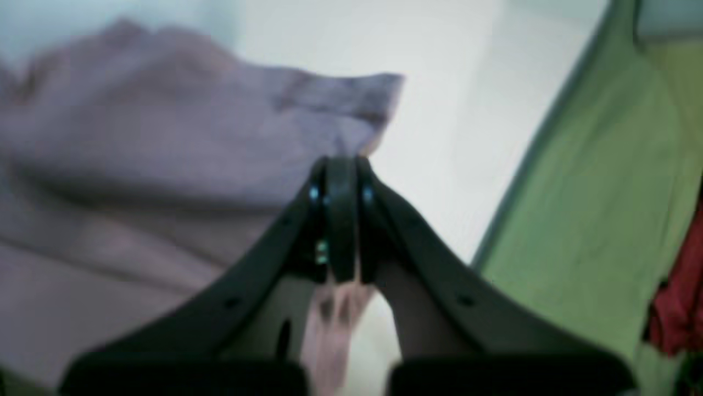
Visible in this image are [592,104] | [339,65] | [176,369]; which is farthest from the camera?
[592,104]

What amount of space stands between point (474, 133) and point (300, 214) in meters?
0.208

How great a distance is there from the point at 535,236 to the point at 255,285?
12.51 inches

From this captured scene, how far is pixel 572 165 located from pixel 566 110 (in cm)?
5.7

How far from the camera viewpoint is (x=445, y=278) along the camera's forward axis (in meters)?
0.065

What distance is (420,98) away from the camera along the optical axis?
228 millimetres

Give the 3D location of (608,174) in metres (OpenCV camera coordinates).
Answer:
(0.280, -0.027, 0.326)

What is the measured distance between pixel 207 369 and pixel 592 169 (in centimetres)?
39.2

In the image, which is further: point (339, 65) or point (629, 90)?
point (629, 90)

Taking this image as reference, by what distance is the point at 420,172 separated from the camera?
243mm

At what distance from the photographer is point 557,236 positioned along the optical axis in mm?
316

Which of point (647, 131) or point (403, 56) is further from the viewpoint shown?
point (647, 131)

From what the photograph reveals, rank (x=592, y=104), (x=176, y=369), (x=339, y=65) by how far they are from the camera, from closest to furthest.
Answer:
(x=176, y=369)
(x=339, y=65)
(x=592, y=104)

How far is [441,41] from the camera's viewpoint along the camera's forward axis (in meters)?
0.224

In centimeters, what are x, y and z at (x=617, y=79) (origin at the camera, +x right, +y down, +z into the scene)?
(26.7, -12.0, 29.9)

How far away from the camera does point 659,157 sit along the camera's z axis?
34.5 cm

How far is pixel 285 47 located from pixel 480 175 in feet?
0.608

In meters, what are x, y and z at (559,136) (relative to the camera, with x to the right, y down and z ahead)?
(0.198, -0.059, 0.285)

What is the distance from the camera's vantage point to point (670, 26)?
284mm

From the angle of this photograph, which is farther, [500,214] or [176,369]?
[500,214]

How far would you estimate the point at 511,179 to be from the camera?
27.5 centimetres

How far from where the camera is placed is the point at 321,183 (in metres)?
0.099

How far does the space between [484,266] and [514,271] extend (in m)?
0.045
